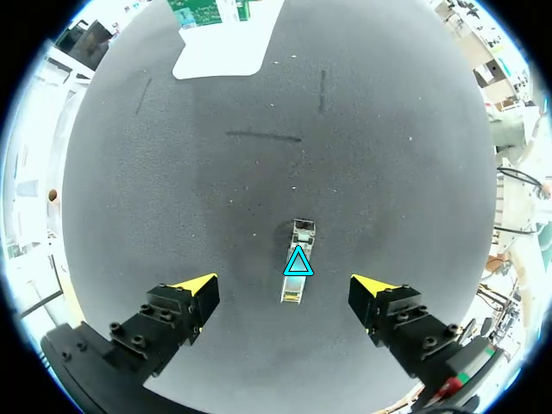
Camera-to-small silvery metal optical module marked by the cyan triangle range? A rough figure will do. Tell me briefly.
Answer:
Approximately 5 inches.
